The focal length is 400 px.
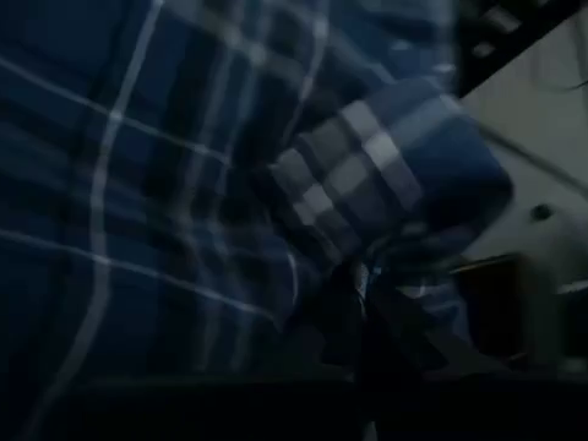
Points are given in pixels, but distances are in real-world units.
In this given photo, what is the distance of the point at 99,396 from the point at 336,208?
0.092 m

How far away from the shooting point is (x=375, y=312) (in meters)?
0.081

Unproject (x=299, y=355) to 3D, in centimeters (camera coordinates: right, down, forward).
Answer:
(0.1, 2.1, 6.3)

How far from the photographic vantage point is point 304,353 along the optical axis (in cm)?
6.3

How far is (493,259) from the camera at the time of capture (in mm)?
184

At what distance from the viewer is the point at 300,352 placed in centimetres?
6.4

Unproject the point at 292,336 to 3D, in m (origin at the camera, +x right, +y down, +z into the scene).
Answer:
(0.000, 0.020, 0.070)

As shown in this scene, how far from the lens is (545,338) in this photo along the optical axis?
15.8cm

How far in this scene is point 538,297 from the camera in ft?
0.539

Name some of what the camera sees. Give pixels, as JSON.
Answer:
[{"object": "plaid shirt", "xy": [353, 184]}]

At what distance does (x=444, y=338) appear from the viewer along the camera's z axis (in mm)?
67

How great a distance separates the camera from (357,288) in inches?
3.67
